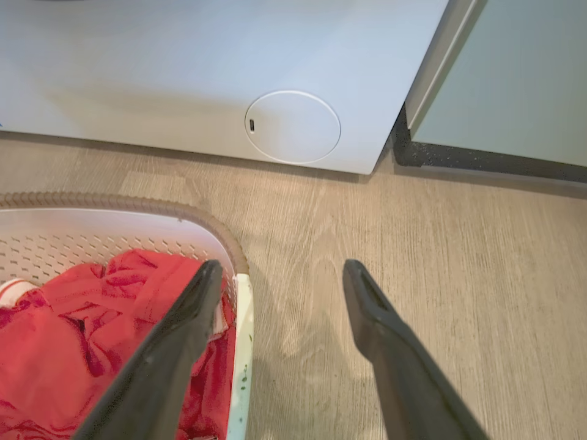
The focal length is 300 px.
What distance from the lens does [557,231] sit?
433mm

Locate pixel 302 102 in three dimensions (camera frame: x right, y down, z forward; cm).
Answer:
(0.9, -12.2, 31.4)

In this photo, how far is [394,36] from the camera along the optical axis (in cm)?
24.6

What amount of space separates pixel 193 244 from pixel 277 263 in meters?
0.147

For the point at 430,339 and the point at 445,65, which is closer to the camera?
the point at 445,65

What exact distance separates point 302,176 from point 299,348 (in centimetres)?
23.4

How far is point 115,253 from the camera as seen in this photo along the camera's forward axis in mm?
287

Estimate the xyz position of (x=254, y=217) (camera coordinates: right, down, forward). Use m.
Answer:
(-0.054, -0.003, 0.411)

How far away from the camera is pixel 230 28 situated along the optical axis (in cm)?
24.9

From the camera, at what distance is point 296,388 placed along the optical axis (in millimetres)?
320

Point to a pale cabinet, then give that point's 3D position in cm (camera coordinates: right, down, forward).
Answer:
(561, 80), at (24.6, -12.8, 27.7)

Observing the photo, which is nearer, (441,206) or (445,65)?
(445,65)

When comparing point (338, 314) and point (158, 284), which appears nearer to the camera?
point (158, 284)

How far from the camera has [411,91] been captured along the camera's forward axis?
12.80 inches

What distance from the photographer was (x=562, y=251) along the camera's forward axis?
41.8cm

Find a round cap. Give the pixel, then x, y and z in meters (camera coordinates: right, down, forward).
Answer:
(293, 128), at (-0.001, -0.106, 0.348)

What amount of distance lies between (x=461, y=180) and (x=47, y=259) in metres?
0.538

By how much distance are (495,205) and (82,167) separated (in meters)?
0.613

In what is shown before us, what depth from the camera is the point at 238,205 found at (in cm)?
41.9
